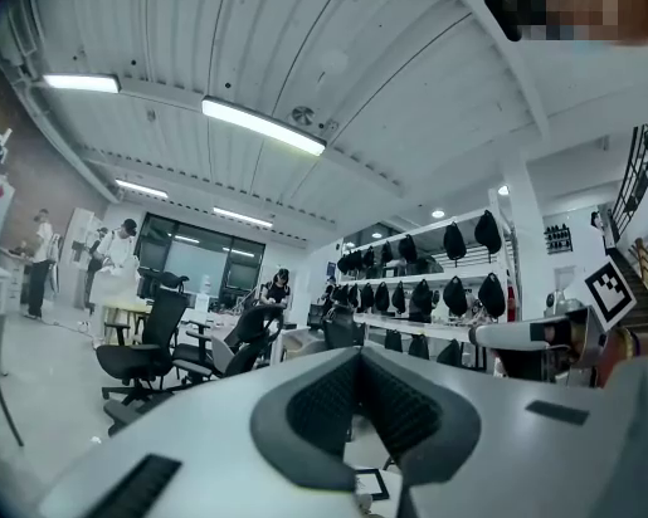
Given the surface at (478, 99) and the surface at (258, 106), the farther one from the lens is the surface at (258, 106).
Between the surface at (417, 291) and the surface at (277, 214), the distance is 317 cm.
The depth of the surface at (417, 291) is 132 cm.
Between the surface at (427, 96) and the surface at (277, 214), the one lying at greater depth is the surface at (277, 214).
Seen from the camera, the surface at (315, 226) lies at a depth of 411 cm.
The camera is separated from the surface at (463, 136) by 143 cm.
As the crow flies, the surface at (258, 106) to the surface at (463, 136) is 215 cm.
